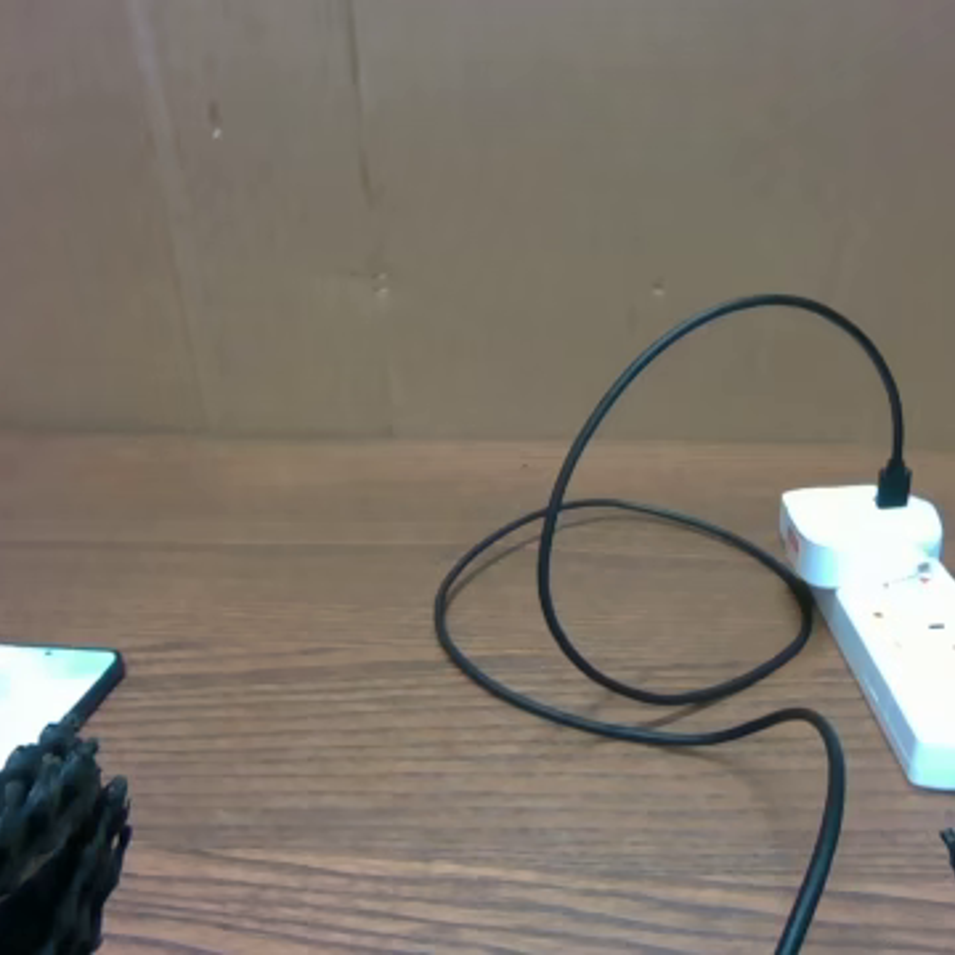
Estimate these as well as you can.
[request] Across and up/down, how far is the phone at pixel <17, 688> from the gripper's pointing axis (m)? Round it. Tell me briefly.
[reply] It's 0.24m to the left and 0.17m down.
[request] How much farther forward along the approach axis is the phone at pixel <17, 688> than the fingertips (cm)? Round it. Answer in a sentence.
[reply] Projected onto the approach axis, the distance from the fingertips to the phone at pixel <17, 688> comes to 23cm.
